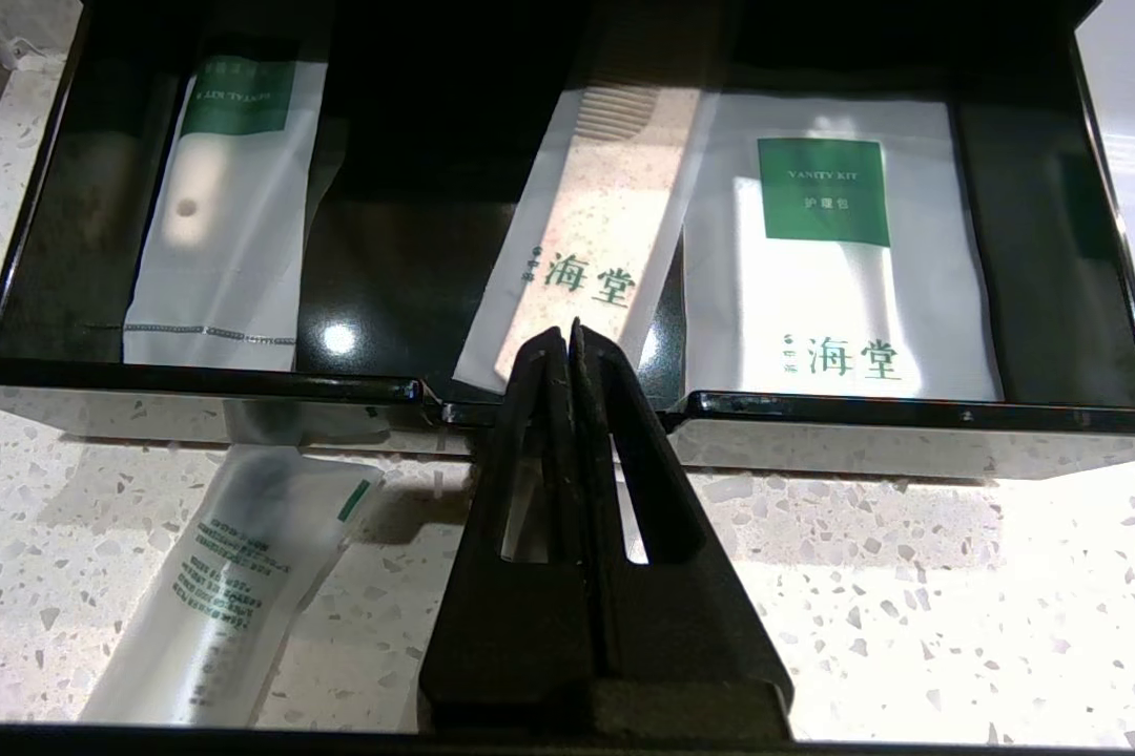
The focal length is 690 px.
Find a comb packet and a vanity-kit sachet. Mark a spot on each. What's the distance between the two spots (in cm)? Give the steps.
Comb packet: pixel (575, 243), depth ≈ 18.0 cm
Vanity-kit sachet: pixel (826, 261), depth ≈ 17.5 cm
Offset in the image plane ≈ 6.5 cm
Depth offset = 18.0 − 17.5 = 0.5 cm
Straight-line distance = √(offset in the image plane² + depth offset²) = √(6.5² + 0.5²) = 6.5 cm
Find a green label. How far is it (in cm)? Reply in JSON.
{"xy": [241, 99], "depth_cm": 19.3}
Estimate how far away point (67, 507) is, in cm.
15.5
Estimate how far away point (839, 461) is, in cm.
14.2
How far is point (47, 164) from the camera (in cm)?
14.9
